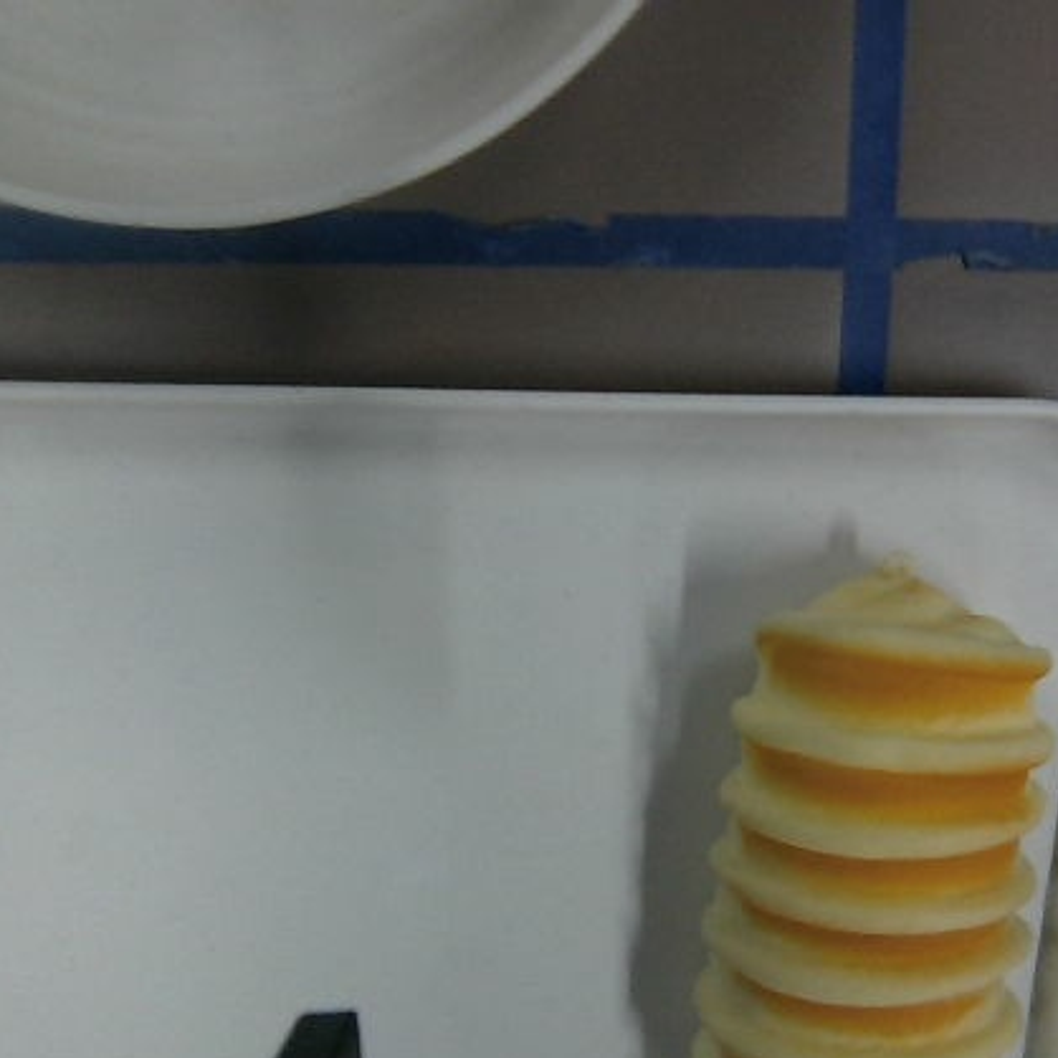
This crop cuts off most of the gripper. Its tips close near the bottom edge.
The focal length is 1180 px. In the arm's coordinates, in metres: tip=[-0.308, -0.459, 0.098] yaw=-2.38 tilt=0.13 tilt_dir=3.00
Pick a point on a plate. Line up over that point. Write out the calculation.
Plate: pixel (241, 709)
Going straight down, the gripper lands at: (642, 778)
Gap right in the image ≈ -0.083 m
Gap up in the image ≈ 0.020 m
Image right, in the arm's axes = (cos(yaw), sin(yaw)) = (cos(-2.38), sin(-2.38)) = (-0.724, -0.690)
Image up, in the arm's axes = (-sin(yaw), cos(yaw)) = (0.690, -0.724)
Move = gap right × image right + gap up × image up = -0.083 × (-0.724, -0.690) + 0.020 × (0.690, -0.724) = (0.074, 0.043) m
Goal = tip + move = (-0.308, -0.459) + (0.074, 0.043) = (-0.234, -0.416) m
Length of the move = √(0.074² + 0.043²) = 0.086 m
Lined up to begin with (within 0.02 m)? 0.086 ≥ 0.02, so no
